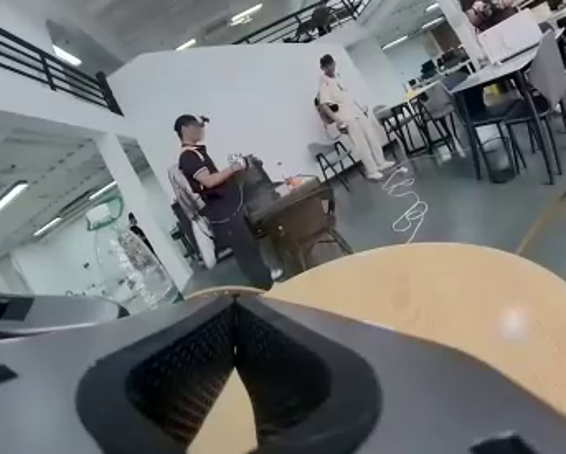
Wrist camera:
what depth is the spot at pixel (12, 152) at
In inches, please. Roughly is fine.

Maybe 71 inches.

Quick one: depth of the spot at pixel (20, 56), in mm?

Close to 1358 millimeters.

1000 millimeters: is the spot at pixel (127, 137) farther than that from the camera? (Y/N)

Y

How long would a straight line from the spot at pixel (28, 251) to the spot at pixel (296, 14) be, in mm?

It's about 8038 millimeters.

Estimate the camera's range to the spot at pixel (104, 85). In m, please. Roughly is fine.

Its depth is about 3.06 meters.

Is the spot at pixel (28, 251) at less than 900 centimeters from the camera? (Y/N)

Y

